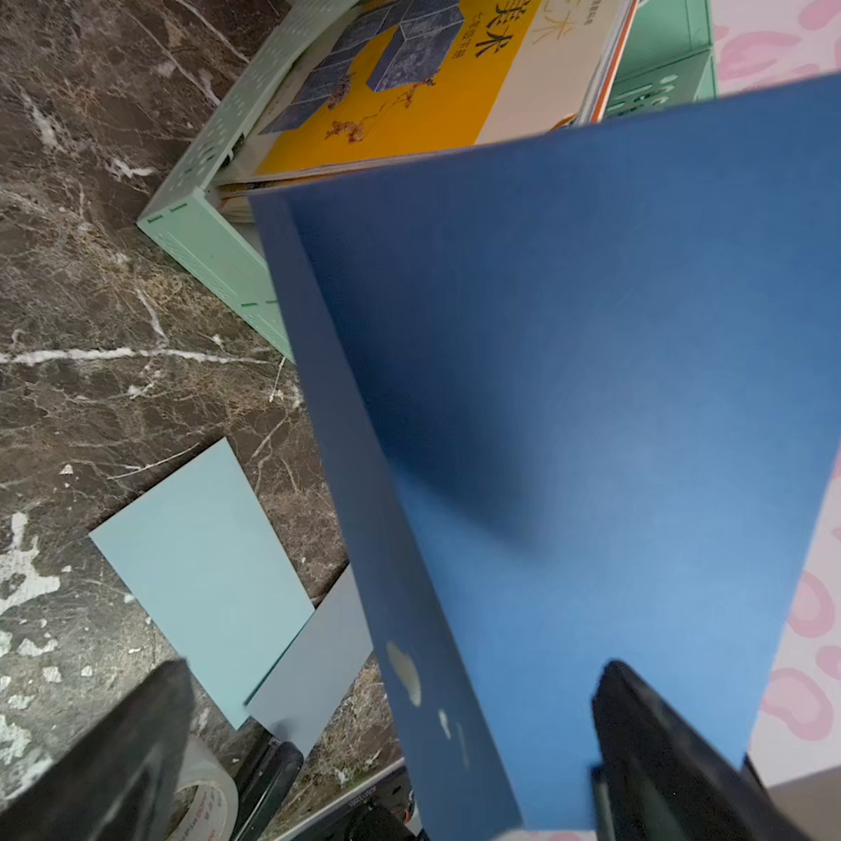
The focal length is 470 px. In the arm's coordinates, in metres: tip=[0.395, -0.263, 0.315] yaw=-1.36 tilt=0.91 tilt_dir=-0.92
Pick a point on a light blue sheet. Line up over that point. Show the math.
Light blue sheet: pixel (193, 550)
Going straight down, the gripper lands at: (23, 467)
Offset right in the image ≈ 0.098 m
Offset up in the image ≈ -0.077 m
Image right, in the arm's axes = (cos(yaw), sin(yaw)) = (cos(-1.36), sin(-1.36)) = (0.209, -0.978)
Image up, in the arm's axes = (-sin(yaw), cos(yaw)) = (0.978, 0.209)
Move = offset right * image right + offset up * image up = 0.098 * (0.209, -0.978) + (-0.077) * (0.978, 0.209) = (-0.055, -0.112) m
New position = tip + move = (0.395, -0.263) + (-0.055, -0.112) = (0.340, -0.375) m
Length of the move = sqrt((-0.055)^2 + (-0.112)^2) = 0.125 m
Lined up before moving (within 0.02 m)? 0.125 >= 0.02, so no
